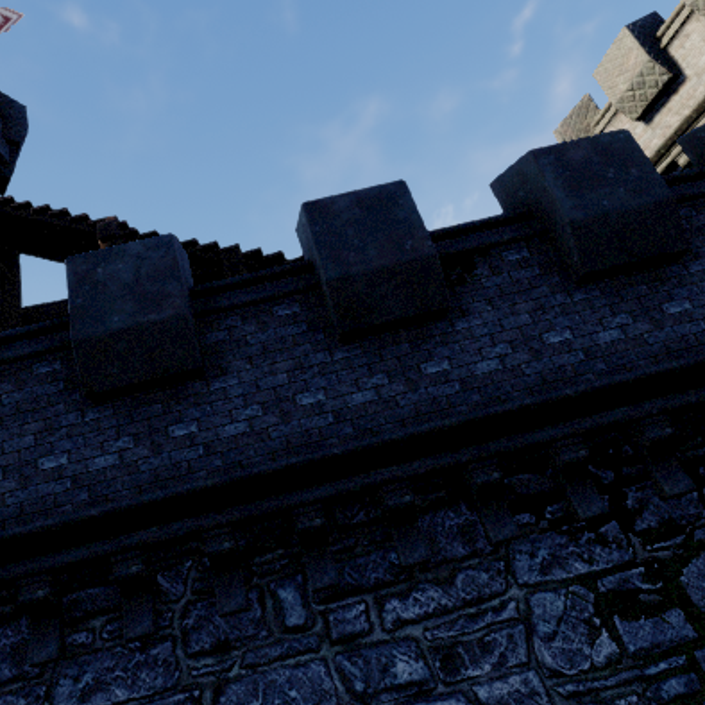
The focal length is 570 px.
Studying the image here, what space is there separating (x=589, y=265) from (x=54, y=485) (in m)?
6.67

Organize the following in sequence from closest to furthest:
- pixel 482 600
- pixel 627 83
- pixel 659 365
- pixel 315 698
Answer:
pixel 315 698, pixel 482 600, pixel 659 365, pixel 627 83

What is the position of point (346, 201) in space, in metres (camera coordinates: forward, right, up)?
(7.15, -0.12, 1.89)

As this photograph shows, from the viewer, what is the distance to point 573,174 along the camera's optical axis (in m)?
7.45

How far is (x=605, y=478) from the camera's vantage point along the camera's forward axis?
6.93m

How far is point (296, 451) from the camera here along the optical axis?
634 cm

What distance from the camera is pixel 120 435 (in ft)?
20.7

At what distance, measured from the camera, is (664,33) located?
14136 millimetres

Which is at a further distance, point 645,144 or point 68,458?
point 645,144

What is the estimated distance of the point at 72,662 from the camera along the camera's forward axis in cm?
578

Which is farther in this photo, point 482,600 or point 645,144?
point 645,144

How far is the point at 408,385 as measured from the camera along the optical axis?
6.73 m

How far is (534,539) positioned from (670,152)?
11937 mm

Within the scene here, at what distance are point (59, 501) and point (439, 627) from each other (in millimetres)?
4262

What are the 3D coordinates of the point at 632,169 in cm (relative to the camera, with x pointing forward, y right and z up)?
(752, 341, 228)

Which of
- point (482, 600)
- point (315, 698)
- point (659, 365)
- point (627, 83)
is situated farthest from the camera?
point (627, 83)

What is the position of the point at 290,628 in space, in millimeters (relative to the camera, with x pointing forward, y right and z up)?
(6066, -685, -2916)

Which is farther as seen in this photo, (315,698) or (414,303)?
(414,303)

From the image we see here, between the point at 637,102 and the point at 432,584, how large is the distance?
1330cm

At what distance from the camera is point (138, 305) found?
21.0ft

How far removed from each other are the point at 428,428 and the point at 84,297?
13.9 ft

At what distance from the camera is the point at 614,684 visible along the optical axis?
6078mm

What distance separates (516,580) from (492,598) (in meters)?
0.32
